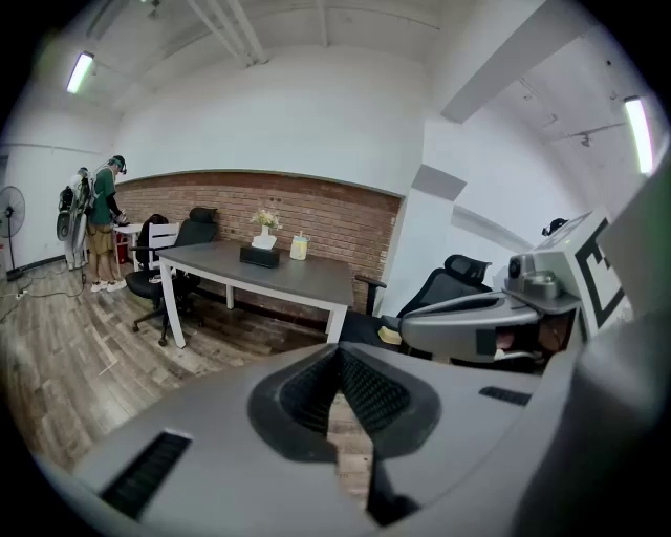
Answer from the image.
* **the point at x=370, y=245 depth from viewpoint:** 142.6 cm
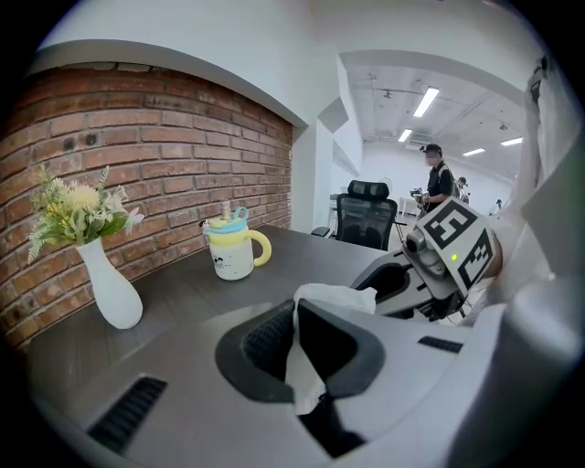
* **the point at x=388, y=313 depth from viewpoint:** 12.4 cm
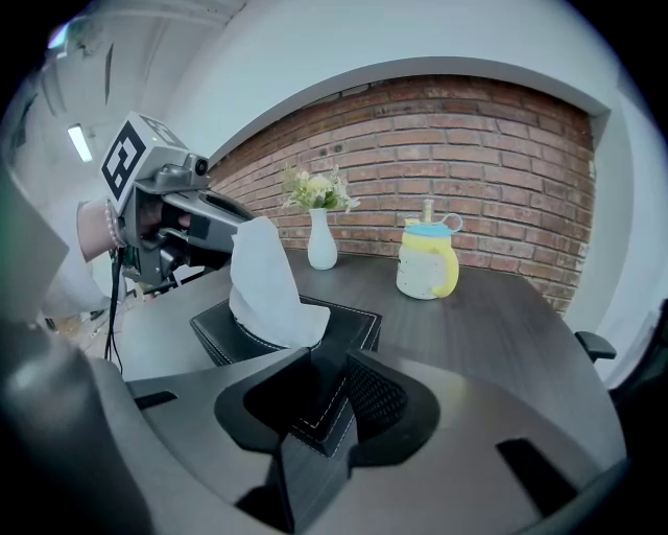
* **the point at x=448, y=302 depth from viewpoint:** 31.1 cm
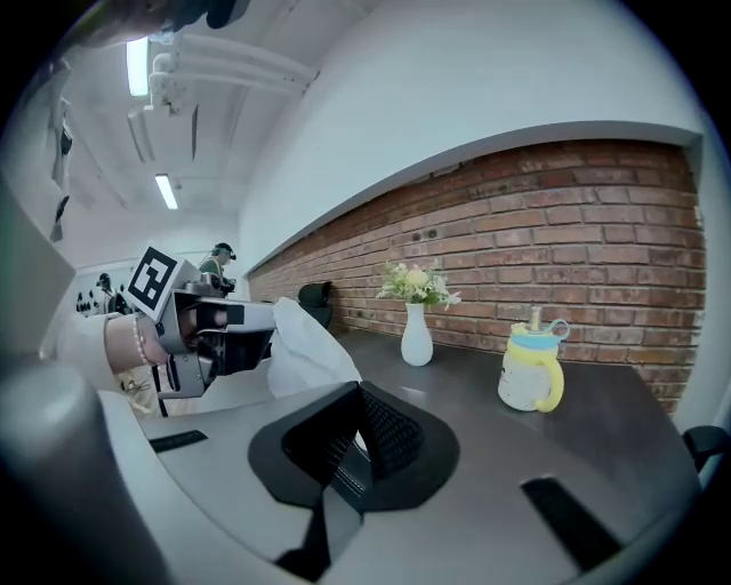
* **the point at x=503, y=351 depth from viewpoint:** 49.4 cm
